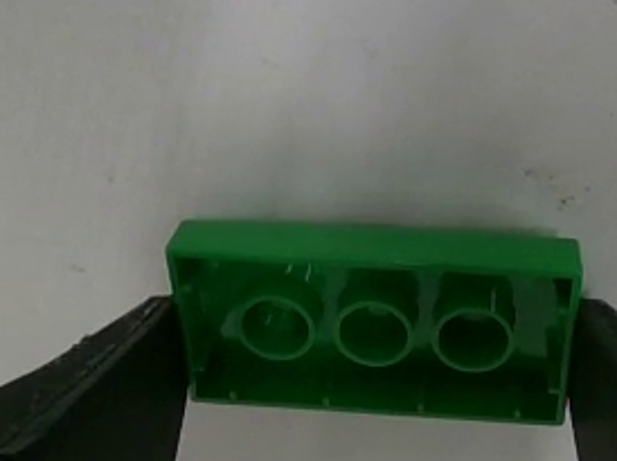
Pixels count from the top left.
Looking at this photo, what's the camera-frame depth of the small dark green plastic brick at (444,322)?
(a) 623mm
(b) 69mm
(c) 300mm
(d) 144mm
(d)
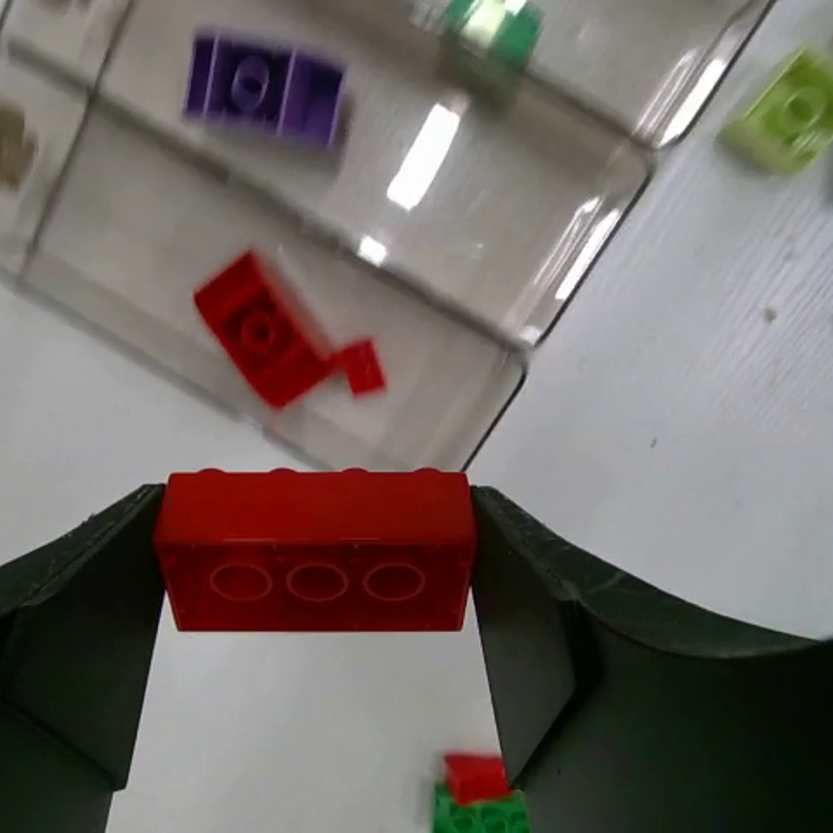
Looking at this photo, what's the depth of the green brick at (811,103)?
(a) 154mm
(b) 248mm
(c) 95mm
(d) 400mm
(b)
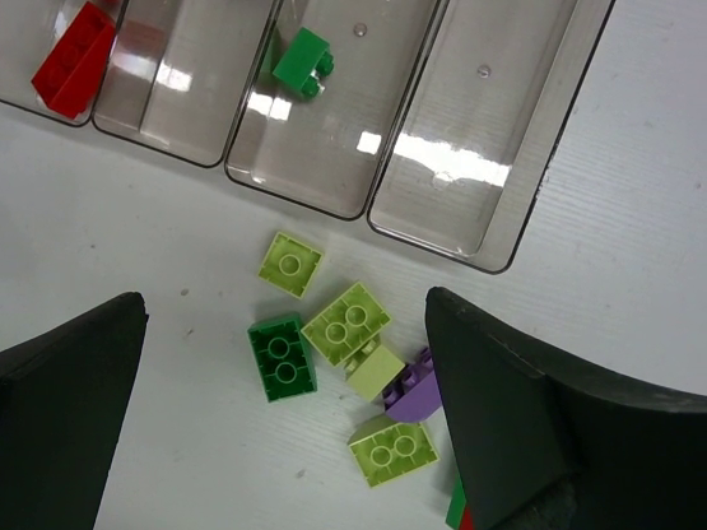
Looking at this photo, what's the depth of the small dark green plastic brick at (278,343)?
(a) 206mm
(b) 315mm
(b)
